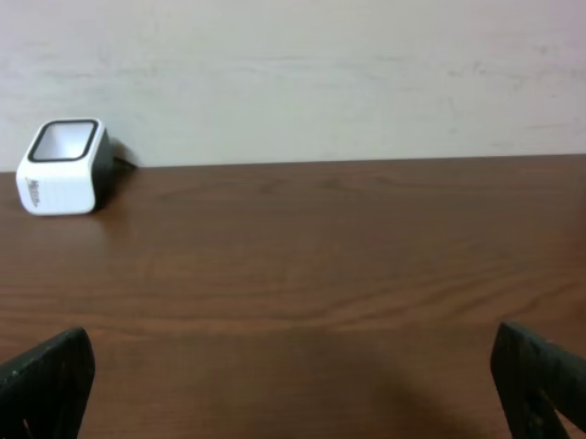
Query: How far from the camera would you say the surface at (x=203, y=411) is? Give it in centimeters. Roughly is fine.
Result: 26
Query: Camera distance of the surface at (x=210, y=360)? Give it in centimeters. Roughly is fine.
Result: 29
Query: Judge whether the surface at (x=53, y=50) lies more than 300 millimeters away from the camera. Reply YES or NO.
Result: YES.
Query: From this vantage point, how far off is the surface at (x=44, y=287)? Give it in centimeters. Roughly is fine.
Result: 36
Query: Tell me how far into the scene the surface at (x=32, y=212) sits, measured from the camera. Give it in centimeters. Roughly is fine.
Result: 47
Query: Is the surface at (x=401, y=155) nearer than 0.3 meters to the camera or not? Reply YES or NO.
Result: NO.
